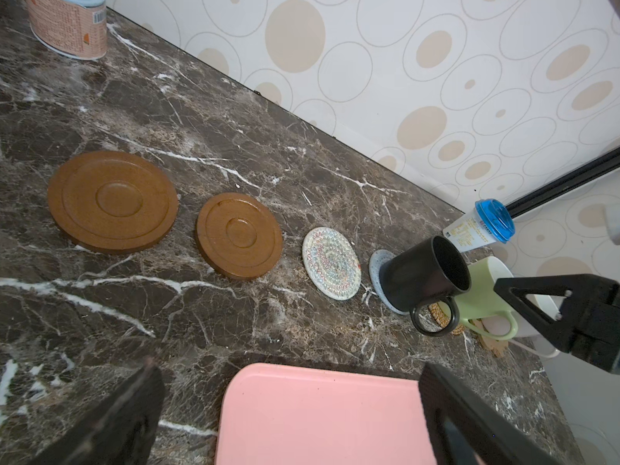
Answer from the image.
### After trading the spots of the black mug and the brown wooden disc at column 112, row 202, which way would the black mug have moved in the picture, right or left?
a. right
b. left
b

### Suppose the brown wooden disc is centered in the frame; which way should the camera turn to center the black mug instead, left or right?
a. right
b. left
a

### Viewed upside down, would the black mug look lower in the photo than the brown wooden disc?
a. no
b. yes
a

